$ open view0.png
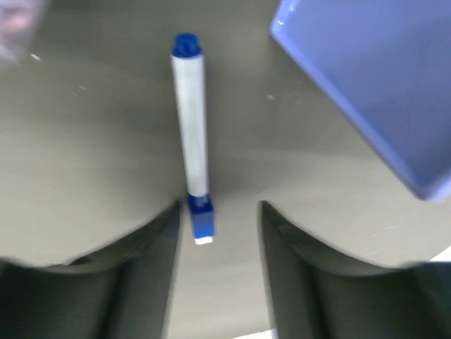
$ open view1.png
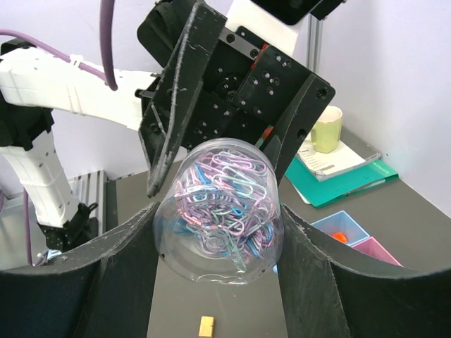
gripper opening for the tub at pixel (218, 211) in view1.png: 52 mm
